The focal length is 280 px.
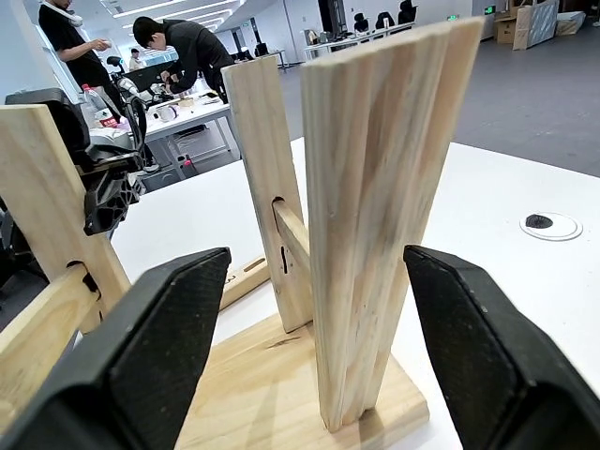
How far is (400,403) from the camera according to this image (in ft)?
0.637

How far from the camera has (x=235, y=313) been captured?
34.4 centimetres

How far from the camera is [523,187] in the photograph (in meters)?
0.408

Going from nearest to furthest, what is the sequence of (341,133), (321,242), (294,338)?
(341,133) < (321,242) < (294,338)

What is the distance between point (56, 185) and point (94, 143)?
0.057 m

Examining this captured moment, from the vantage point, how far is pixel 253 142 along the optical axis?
169mm

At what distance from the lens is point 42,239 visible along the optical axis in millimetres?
186

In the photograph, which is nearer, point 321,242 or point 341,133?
point 341,133

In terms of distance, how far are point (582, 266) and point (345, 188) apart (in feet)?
1.092

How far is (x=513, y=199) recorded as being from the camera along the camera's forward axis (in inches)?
15.43

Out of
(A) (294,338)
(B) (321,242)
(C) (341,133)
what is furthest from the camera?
(A) (294,338)

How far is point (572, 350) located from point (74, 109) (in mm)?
418

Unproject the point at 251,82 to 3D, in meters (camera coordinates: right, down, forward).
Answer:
(-0.033, -0.085, 0.154)

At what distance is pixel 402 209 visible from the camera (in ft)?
0.310

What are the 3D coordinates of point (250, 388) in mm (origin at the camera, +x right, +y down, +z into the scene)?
(-51, 124, 236)

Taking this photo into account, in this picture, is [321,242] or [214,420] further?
[214,420]

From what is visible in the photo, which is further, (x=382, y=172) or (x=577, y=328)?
(x=577, y=328)

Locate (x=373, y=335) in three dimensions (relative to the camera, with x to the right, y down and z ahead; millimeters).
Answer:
(29, 46, 135)

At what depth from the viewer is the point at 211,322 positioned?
8.9cm

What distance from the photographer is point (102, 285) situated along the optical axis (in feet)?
0.690

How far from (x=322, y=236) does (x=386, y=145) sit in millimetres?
32

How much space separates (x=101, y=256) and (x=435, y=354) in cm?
22.2

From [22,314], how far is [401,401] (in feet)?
0.769
